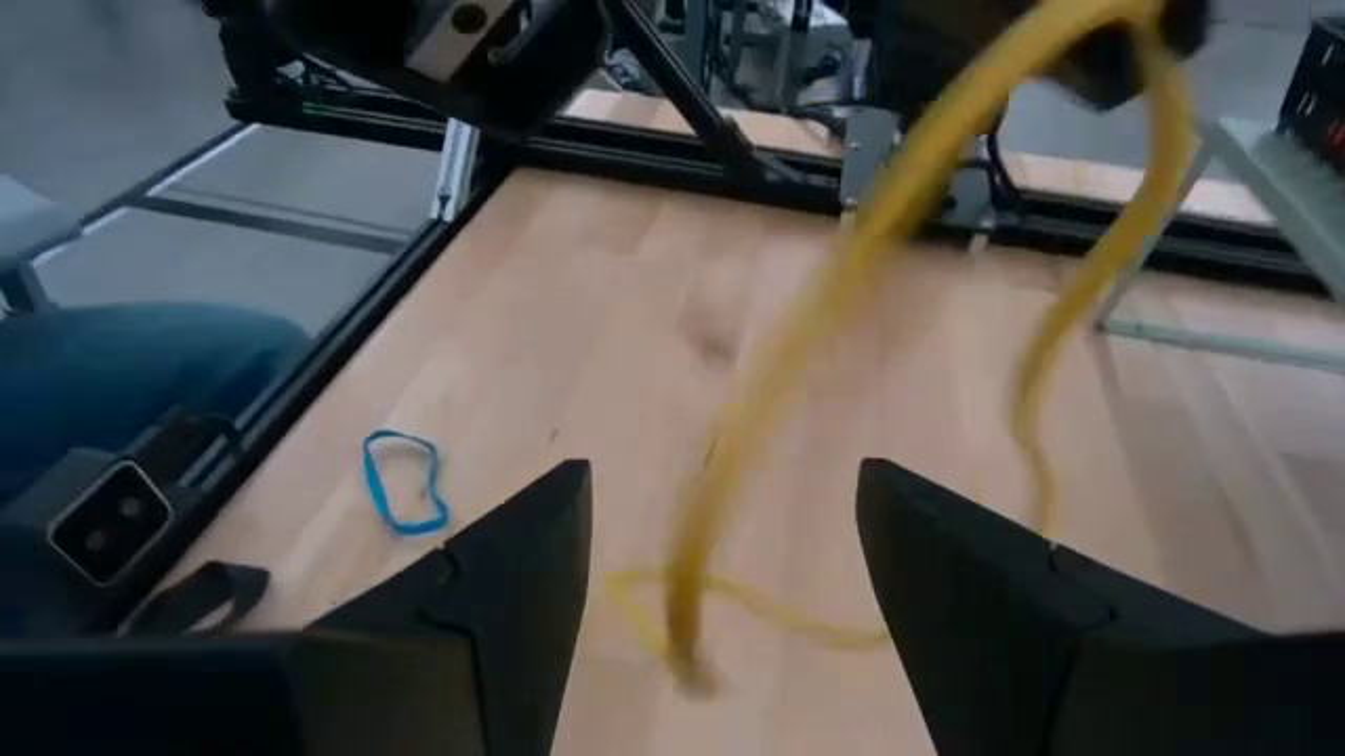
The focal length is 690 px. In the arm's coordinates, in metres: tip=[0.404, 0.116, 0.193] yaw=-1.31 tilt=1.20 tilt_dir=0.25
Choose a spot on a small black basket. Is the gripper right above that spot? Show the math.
Small black basket: pixel (1314, 97)
Going straight down, the gripper lands: below the picture
Offset right in the picture ≈ 0.328 m
Offset up in the picture ≈ 0.295 m
Picture right, in the arm's axes = (cos(yaw), sin(yaw)) = (cos(-1.31), sin(-1.31)) = (0.258, -0.966)
Picture up, in the arm's axes = (-sin(yaw), cos(yaw)) = (0.966, 0.258)
Move = offset right × picture right + offset up × picture up = 0.328 × (0.258, -0.966) + 0.295 × (0.966, 0.258) = (0.370, -0.241) m
New position = tip + move = (0.404, 0.116) + (0.370, -0.241) = (0.774, -0.125) m
Length of the move = √(0.370² + (-0.241)²) = 0.442 m
Lined up (within 0.02 m)? 0.442 ≥ 0.02, so no
